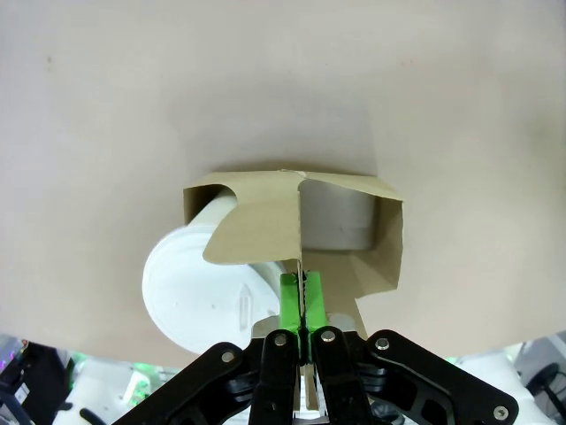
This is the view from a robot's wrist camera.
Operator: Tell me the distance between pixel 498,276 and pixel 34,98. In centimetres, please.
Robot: Looks like 64.6 cm.
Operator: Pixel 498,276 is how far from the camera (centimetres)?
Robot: Approximately 35.8 cm.
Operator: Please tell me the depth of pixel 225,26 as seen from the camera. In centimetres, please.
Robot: Roughly 27.9 cm.
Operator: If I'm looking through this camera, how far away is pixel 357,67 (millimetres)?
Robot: Pixel 357,67 sits about 290 mm away.
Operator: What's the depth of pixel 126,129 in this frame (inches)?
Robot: The camera is 12.3 in from pixel 126,129.
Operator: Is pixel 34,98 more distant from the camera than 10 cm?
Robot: yes
